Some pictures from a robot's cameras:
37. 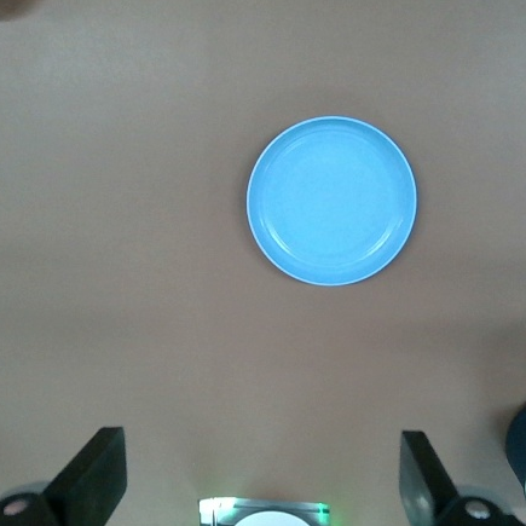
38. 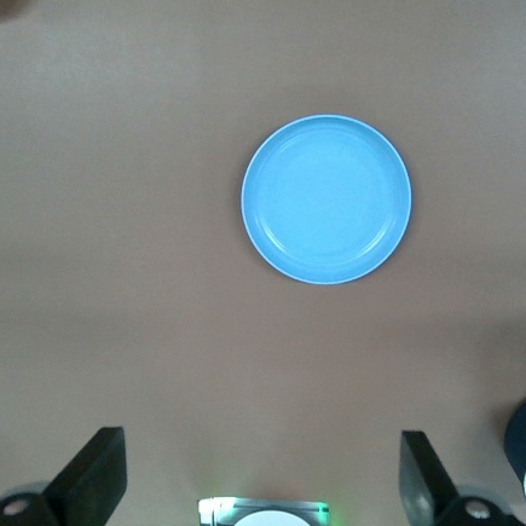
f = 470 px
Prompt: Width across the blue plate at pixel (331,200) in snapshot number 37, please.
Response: 20.0 cm

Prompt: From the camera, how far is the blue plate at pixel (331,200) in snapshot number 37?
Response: 55.7 cm

